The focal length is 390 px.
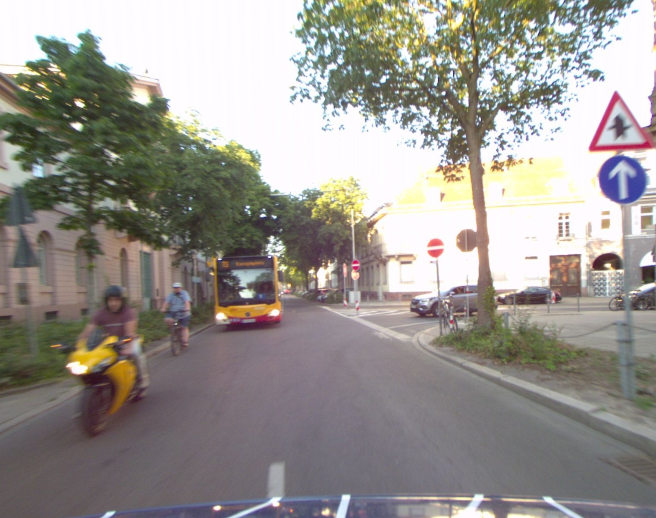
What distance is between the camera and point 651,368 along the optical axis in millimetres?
5650

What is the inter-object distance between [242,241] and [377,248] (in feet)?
41.9

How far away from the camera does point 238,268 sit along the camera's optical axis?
15.5 m

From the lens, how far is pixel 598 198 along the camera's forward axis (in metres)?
4.38

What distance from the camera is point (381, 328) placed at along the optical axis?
594 inches

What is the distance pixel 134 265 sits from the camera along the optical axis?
87.4 ft

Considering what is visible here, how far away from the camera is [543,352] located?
674cm

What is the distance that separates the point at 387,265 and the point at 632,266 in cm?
2038

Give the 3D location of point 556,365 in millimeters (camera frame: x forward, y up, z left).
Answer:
(6044, -1720, -3726)

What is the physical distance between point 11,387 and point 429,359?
7.81m

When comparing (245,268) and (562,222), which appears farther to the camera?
(562,222)

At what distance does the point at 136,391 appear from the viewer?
5.18 meters

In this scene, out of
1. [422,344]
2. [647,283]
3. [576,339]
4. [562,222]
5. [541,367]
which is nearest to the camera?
[541,367]

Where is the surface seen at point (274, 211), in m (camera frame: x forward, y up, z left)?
(36.53, 4.18, 4.64)

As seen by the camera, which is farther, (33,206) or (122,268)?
(122,268)

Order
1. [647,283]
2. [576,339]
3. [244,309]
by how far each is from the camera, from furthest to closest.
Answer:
[647,283]
[244,309]
[576,339]

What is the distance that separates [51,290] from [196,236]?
6785 mm

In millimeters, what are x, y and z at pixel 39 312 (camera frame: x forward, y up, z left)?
(17028, -2301, 12073)

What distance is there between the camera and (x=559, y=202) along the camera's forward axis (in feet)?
108

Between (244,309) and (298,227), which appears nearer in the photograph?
(244,309)

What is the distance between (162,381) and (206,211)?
52.0ft

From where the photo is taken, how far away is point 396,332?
13685 mm

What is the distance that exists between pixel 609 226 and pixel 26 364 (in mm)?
43888
